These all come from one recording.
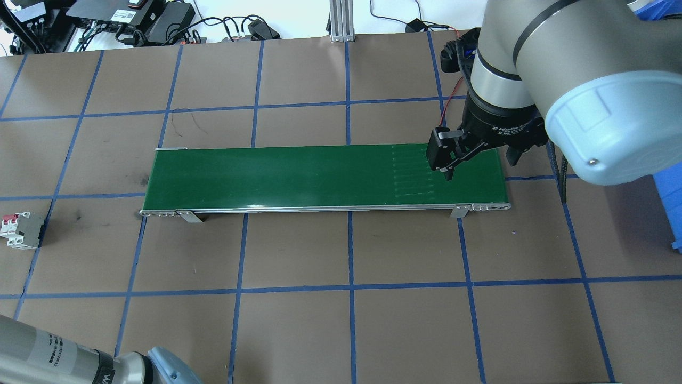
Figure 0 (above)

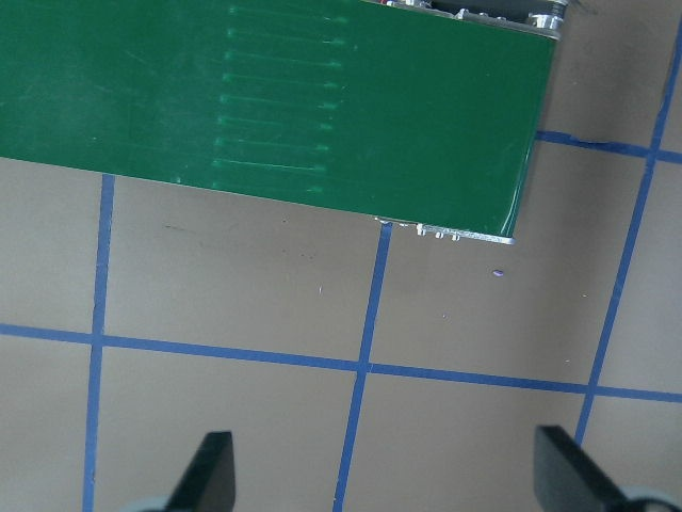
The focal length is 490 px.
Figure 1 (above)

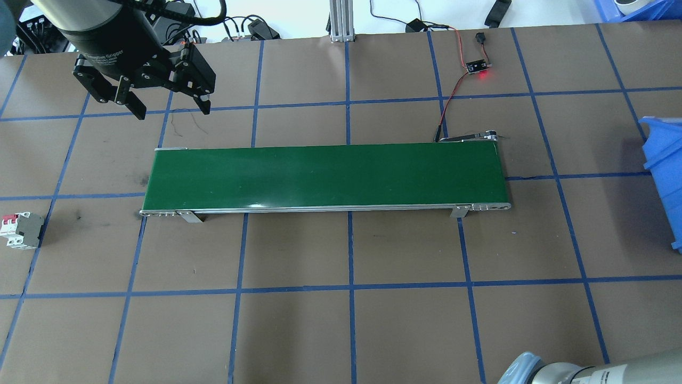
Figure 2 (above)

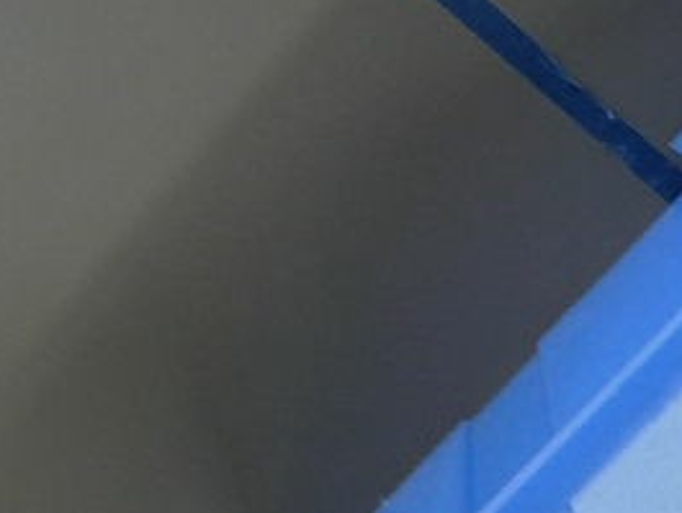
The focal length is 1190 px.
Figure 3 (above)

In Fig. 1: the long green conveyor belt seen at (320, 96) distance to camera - 35.5 cm
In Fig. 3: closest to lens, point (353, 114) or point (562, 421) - point (562, 421)
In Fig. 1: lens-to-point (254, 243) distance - 44.0 cm
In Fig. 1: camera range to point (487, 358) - 48.4 cm
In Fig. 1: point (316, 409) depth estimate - 47.8 cm
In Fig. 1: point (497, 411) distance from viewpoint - 49.7 cm
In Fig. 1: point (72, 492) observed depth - 47.2 cm
